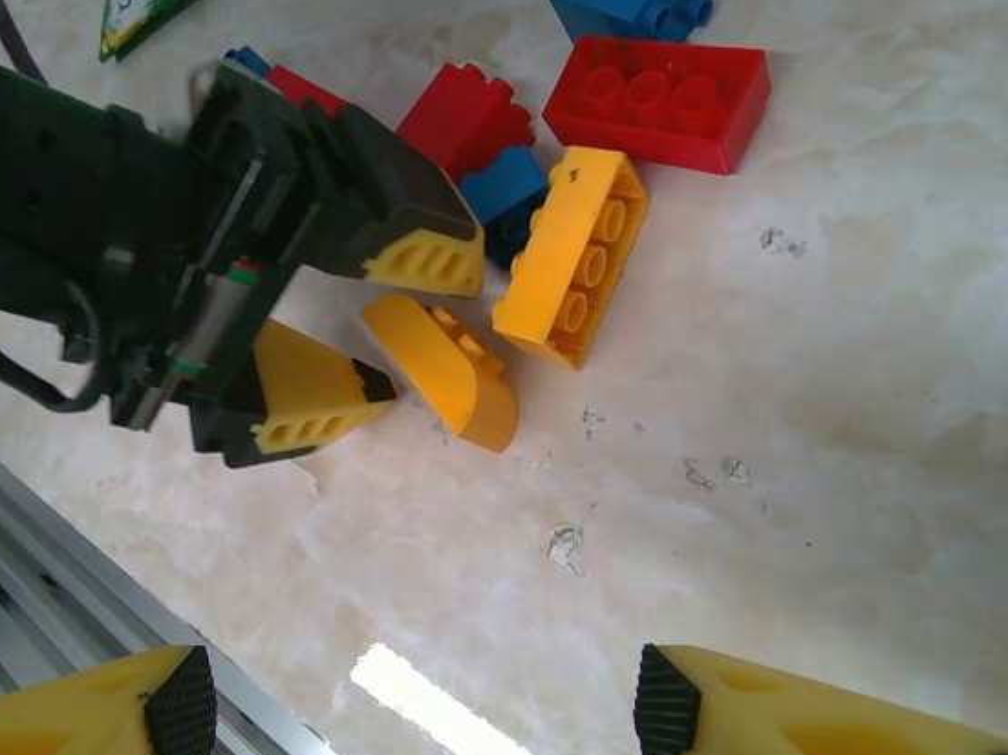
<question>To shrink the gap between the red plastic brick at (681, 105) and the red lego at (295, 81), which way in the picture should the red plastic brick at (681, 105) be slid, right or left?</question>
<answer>left</answer>
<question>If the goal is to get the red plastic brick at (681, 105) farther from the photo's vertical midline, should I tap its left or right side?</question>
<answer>left</answer>
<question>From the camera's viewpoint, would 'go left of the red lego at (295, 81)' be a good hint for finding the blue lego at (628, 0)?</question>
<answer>no</answer>
